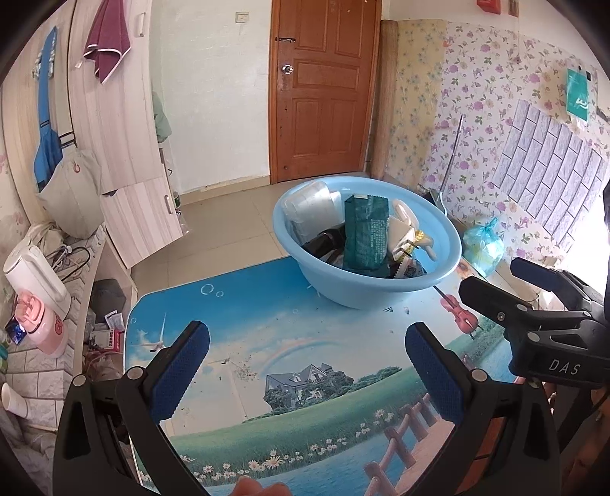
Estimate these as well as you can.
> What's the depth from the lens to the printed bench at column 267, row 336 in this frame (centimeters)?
25.9 cm
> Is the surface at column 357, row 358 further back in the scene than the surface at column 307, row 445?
Yes
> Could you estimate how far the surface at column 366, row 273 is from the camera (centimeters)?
23.1 cm
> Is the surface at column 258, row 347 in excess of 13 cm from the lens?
Yes
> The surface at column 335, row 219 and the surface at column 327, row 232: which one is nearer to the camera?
The surface at column 327, row 232
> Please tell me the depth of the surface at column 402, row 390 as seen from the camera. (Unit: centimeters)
20.7 cm
